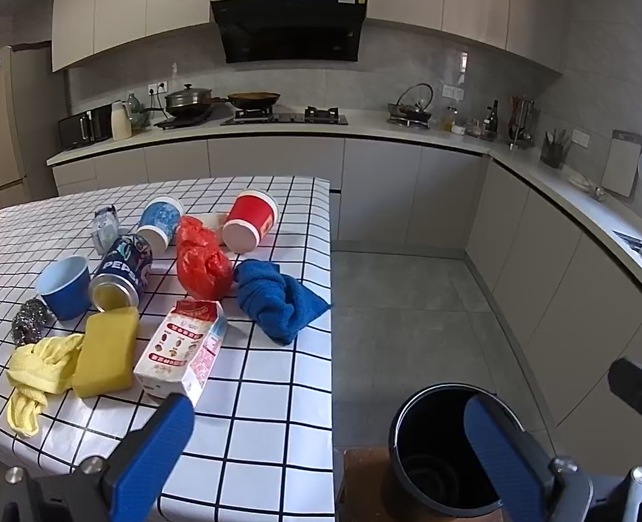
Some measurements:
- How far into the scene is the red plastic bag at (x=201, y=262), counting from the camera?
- 0.326m
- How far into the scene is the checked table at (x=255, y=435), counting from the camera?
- 0.221m
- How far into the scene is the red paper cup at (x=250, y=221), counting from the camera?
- 0.424m
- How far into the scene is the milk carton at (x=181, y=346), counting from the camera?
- 0.261m
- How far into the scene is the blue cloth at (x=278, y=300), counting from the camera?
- 0.302m
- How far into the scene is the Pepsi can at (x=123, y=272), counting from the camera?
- 0.303m
